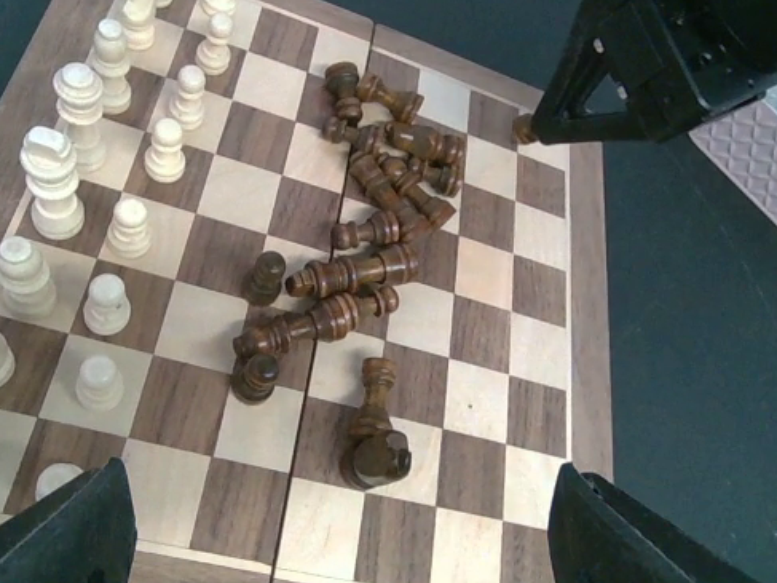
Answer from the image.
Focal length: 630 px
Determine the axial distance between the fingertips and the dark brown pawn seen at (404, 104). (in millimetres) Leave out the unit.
230
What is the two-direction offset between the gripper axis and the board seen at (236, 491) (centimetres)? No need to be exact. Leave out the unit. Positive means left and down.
(4, 9)
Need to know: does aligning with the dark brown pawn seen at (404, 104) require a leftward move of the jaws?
no
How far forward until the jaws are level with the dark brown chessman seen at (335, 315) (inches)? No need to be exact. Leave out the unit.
5
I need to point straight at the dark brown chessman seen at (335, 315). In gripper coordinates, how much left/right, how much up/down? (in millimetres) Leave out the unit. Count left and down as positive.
(4, 41)
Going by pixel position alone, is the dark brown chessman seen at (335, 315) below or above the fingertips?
above
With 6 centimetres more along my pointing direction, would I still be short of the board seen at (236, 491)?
yes
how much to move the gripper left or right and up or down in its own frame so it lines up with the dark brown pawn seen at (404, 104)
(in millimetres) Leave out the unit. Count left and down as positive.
(-26, -22)
